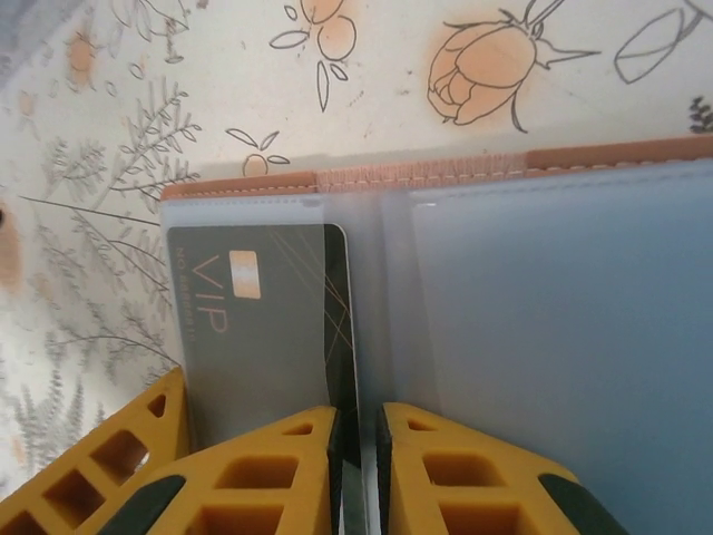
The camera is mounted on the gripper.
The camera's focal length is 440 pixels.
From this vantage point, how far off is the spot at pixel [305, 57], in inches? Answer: Around 3.8 inches
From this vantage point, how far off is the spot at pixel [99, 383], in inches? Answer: Around 7.0 inches
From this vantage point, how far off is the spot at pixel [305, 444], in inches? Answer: Around 2.9 inches
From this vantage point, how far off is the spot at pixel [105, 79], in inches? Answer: Around 5.5 inches
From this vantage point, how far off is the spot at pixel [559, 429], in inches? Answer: Around 2.9 inches
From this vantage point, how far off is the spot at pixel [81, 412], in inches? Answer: Around 7.6 inches
